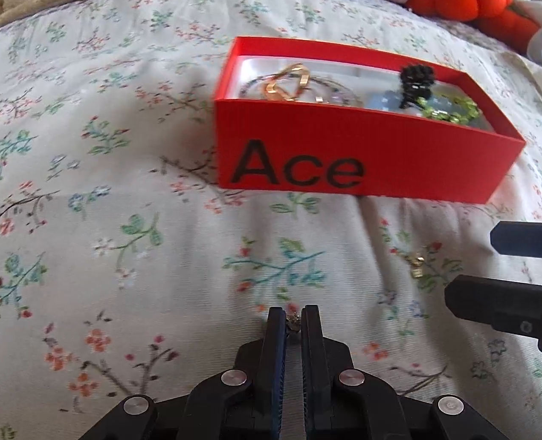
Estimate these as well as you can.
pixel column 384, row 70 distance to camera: 7.9 inches
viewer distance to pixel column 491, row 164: 6.0 inches
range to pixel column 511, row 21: 21.5 inches
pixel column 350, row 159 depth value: 6.2 inches
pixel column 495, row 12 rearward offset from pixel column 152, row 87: 12.4 inches
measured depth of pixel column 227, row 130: 5.8 inches
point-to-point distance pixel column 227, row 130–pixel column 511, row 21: 37.1 inches
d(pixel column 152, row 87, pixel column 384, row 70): 7.2 inches
